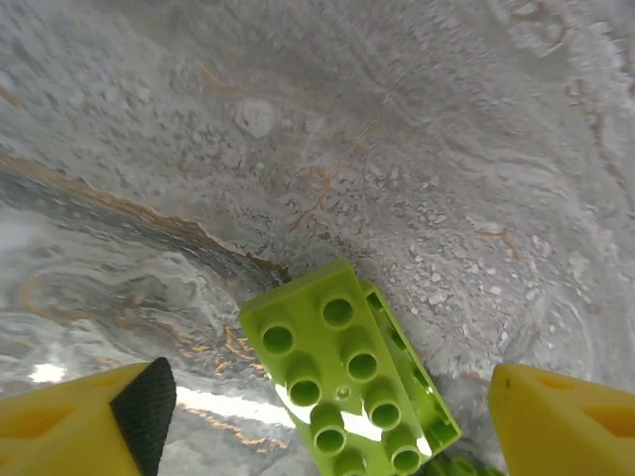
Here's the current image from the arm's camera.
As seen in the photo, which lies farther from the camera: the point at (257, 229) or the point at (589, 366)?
The point at (589, 366).
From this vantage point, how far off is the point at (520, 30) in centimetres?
Approx. 12.0 cm.
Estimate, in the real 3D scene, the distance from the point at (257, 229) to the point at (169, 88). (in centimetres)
Approx. 4.4 cm.
